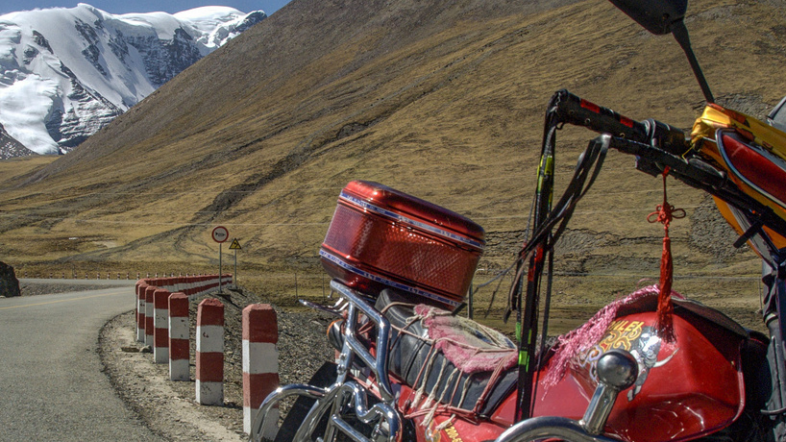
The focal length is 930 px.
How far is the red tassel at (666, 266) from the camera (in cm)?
208.6
